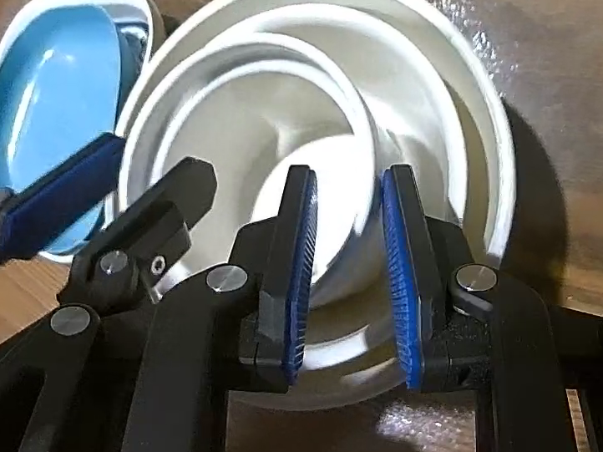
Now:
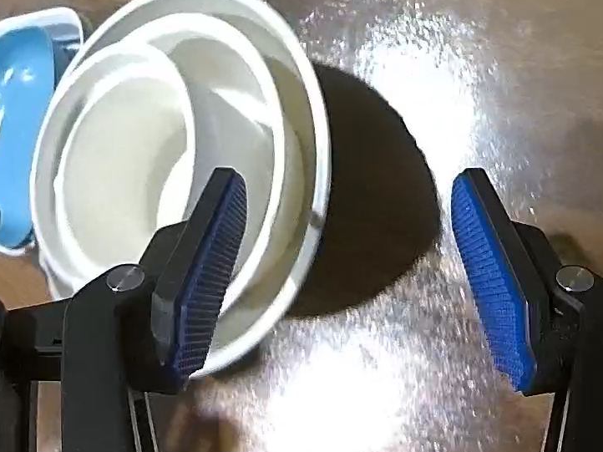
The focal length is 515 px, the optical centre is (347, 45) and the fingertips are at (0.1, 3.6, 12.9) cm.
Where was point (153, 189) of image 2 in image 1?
[250, 186]
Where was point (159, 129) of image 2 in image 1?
[263, 133]
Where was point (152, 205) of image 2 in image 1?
[246, 203]
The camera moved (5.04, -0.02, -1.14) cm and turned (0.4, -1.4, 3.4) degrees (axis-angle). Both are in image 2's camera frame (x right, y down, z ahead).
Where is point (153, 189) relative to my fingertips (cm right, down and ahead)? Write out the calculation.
In image 1: (250, 186)
Lens distortion: too large to triangulate
Depth by eye ≈ 19.8 cm
Right of the camera ≈ -8.1 cm
Down from the camera ≈ 6.0 cm
From the fingertips = (right, down, depth) − fingertips = (-8.1, 6.0, 19.8) − (0.1, 3.6, 12.9) = (-8.2, 2.4, 6.9) cm
Between the fingers? no
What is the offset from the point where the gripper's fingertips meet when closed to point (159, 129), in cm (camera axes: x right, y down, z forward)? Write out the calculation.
In image 1: (263, 133)
Lens distortion: too large to triangulate
Depth by eye ≈ 19.2 cm
Right of the camera ≈ -7.4 cm
Down from the camera ≈ 3.3 cm
From the fingertips = (right, down, depth) − fingertips = (-7.4, 3.3, 19.2) − (0.1, 3.6, 12.9) = (-7.5, -0.3, 6.3) cm
Between the fingers? no
